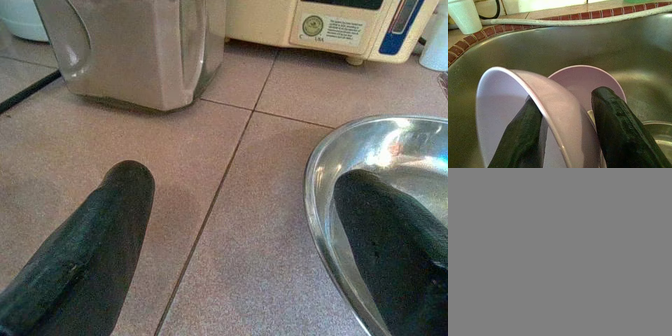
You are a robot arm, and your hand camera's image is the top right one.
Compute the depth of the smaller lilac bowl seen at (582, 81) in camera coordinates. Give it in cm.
The camera is 25.0 centimetres from the smaller lilac bowl seen at (582, 81).
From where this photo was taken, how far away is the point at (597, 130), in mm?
About 82 millimetres from the camera.
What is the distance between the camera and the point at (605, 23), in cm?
Around 25.8 centimetres.
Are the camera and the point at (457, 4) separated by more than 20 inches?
No
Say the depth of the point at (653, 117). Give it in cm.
26.7 centimetres.
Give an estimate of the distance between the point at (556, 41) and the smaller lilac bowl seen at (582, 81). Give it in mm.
They're about 96 millimetres apart.
